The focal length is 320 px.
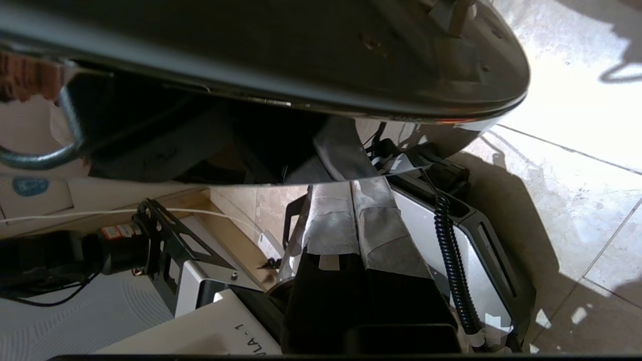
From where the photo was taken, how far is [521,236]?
65.9 cm

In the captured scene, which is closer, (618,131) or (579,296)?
(618,131)

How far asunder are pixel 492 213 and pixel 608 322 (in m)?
0.27

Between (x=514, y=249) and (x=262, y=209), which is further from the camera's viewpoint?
(x=262, y=209)

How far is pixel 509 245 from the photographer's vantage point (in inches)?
26.78

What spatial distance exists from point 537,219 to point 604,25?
34.3cm

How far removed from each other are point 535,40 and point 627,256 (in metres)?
0.40

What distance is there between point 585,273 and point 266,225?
105.1 cm

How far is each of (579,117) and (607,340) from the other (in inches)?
16.38

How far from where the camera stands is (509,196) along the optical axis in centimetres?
65.8

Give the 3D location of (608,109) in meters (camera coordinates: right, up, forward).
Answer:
(0.462, 0.113, 0.523)

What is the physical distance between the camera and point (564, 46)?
1.788 ft

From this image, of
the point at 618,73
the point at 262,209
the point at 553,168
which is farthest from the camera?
the point at 262,209

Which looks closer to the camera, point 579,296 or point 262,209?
point 579,296

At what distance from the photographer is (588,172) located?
56.0 cm

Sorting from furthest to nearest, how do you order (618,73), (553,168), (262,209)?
(262,209)
(553,168)
(618,73)

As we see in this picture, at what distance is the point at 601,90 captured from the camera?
523mm

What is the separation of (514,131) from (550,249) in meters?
0.24

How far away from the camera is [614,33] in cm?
50.0

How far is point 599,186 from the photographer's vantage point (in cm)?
55.3

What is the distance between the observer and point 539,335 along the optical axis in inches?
26.72

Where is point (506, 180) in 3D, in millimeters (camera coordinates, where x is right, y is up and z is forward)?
(371, -2, 656)

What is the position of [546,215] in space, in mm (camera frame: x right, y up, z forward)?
(428, -69, 619)
